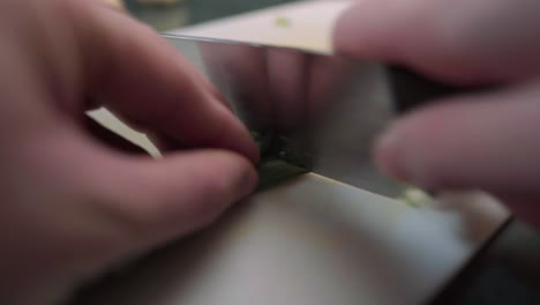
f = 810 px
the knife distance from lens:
383 mm
